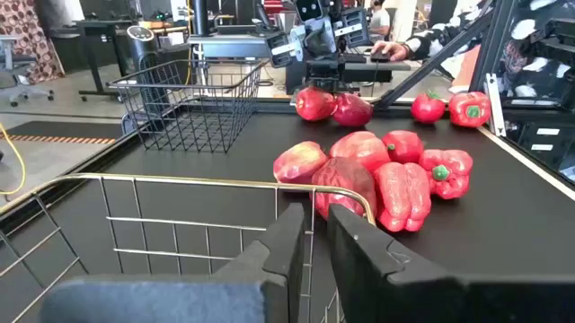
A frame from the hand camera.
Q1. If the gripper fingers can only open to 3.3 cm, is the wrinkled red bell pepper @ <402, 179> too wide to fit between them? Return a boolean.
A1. true

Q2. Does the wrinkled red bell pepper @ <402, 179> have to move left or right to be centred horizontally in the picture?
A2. left

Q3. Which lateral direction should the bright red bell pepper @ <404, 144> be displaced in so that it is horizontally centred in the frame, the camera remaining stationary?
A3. left

